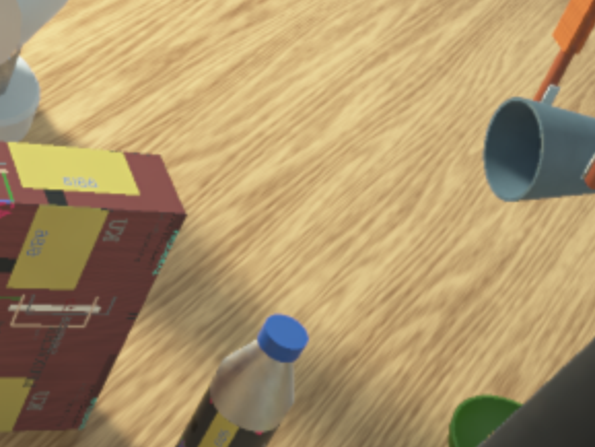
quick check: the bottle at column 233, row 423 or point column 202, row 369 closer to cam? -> the bottle at column 233, row 423
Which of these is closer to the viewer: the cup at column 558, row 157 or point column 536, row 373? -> the cup at column 558, row 157
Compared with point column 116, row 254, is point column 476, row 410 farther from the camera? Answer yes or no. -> yes
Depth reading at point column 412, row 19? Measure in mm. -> 1689 millimetres
